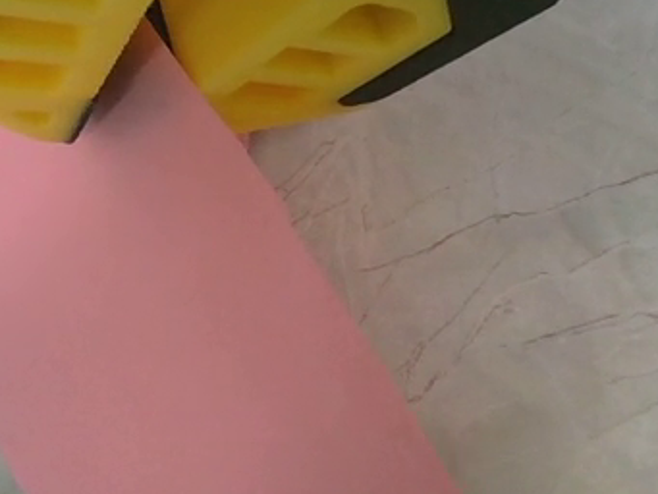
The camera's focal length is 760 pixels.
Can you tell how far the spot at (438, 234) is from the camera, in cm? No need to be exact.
14 cm
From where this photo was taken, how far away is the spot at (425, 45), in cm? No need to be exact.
9 cm
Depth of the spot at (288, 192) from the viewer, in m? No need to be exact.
0.15 m
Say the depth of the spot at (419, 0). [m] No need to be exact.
0.08 m
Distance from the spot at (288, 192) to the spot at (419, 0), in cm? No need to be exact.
8 cm
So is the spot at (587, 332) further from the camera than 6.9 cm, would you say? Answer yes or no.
yes
